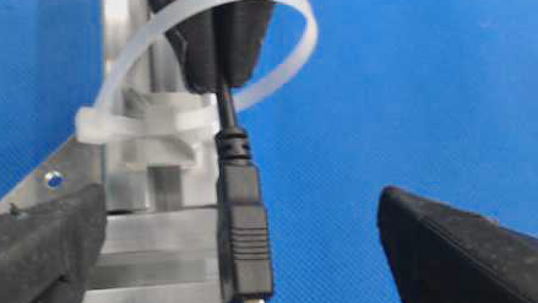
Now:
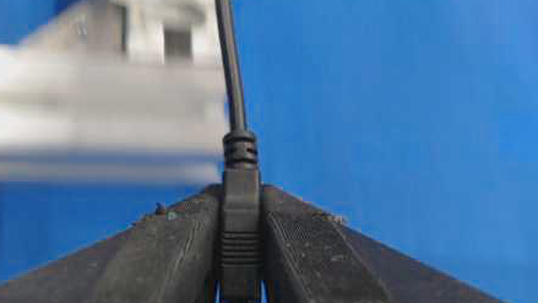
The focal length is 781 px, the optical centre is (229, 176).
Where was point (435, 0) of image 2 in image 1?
[470, 75]
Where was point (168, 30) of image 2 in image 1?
[153, 166]
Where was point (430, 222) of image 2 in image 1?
out of view
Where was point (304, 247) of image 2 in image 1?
on the gripper
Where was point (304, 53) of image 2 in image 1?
[322, 159]
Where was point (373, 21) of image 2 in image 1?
[399, 110]
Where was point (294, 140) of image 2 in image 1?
[319, 268]
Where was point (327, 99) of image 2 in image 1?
[354, 213]
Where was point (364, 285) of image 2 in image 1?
on the gripper
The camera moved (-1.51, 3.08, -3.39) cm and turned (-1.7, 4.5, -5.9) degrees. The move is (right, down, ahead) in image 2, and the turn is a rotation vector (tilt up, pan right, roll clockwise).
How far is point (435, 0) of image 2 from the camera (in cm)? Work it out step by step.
Match in image 1: (470, 75)
Lens distortion: small
Without the rotation = (470, 75) rotated by (1.7, -4.5, 5.9) degrees = (415, 76)
Shift in y = 76 − 0 = 76 px
Pixels from centre = 76 − 176 = -100 px
Depth = (focal length × move down − pixels from centre × move ahead) ÷ shift = (781 × 3.08 − (-100) × (-3.39)) ÷ 76 = (2405.48 − 339) ÷ 76 = 2066.48 ÷ 76 = 27.2 cm
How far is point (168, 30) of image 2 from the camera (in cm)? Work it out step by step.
Match in image 1: (153, 166)
Lens distortion: small
Without the rotation = (153, 166) rotated by (1.7, -4.5, 5.9) degrees = (93, 132)
Shift in y = 132 − 30 = 102 px
Pixels from centre = 132 − 176 = -44 px
Depth = (focal length × move down − pixels from centre × move ahead) ÷ shift = (781 × 3.08 − (-44) × (-3.39)) ÷ 102 = (2405.48 − 149.16) ÷ 102 = 2256.32 ÷ 102 = 22.1 cm
